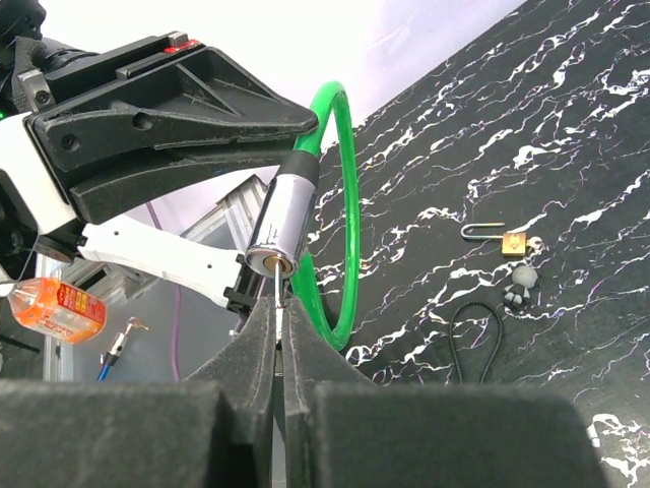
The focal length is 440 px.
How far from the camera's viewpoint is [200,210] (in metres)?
0.86

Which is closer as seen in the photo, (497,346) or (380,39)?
(497,346)

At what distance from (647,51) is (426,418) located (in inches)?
30.48

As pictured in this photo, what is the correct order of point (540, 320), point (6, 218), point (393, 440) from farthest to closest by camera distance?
1. point (540, 320)
2. point (6, 218)
3. point (393, 440)

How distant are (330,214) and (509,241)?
277 mm

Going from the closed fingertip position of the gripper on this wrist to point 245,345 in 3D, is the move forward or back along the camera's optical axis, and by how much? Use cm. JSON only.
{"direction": "back", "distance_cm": 5.1}

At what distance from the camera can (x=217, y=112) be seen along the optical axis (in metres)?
0.21

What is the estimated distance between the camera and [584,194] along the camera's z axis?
56.3 centimetres

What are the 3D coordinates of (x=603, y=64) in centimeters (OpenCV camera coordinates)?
(38.4, -24.8, 64.3)

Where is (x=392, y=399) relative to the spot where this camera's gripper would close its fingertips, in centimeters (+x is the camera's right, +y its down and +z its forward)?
(2.0, -0.9, -11.5)

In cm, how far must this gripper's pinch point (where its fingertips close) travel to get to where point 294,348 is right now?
5.2

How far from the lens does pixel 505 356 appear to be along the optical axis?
0.51m

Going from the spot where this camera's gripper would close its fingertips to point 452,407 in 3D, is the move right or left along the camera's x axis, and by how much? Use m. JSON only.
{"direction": "right", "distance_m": 0.025}

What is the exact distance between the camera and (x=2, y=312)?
8.366ft

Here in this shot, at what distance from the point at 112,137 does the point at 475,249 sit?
0.49 meters

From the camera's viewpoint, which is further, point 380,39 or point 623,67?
point 380,39

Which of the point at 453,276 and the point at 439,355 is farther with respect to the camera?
the point at 453,276

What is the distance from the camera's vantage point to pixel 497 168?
2.079ft

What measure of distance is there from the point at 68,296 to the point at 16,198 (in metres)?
0.68

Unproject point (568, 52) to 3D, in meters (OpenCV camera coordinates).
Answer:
(0.356, -0.282, 0.679)

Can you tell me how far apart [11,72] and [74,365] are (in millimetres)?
736

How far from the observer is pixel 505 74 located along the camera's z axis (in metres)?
0.71

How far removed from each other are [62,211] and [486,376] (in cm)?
46.1

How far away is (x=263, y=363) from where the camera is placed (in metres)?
0.09

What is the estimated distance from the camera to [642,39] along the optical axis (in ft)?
2.09

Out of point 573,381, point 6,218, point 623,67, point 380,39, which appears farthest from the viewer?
point 380,39

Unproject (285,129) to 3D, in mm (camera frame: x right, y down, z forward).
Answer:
(-18, -52, 202)
